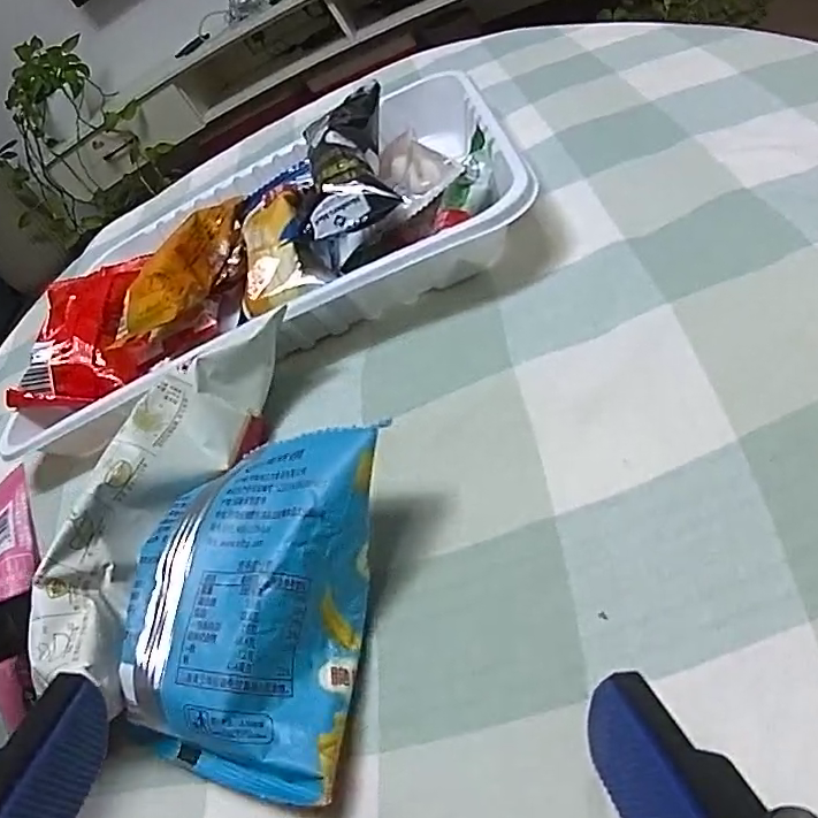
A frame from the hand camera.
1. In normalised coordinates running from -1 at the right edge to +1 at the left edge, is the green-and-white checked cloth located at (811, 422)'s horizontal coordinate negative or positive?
negative
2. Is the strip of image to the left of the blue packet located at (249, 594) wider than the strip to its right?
no
